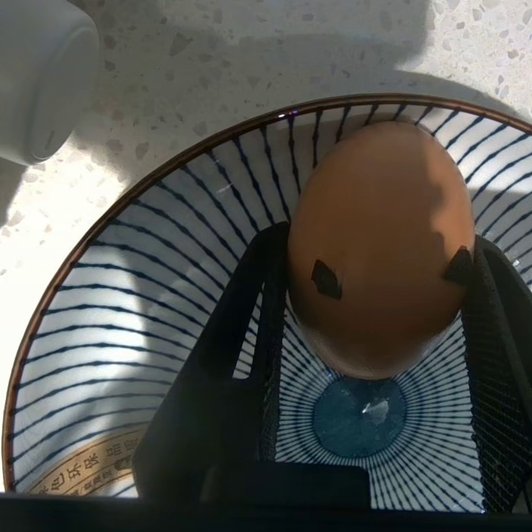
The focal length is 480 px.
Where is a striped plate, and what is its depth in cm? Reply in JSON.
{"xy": [137, 285], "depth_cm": 13.1}
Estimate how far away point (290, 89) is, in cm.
13.2
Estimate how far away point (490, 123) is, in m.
0.13
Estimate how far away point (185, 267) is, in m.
0.13
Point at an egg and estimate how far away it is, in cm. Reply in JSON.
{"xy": [380, 239], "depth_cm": 9.6}
